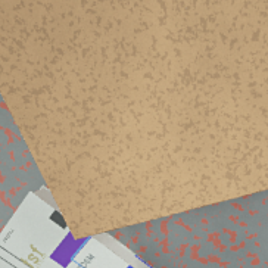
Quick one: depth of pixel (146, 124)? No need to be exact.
around 13 cm
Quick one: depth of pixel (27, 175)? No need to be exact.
around 26 cm
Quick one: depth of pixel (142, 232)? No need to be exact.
around 23 cm
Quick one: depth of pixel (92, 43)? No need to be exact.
around 13 cm
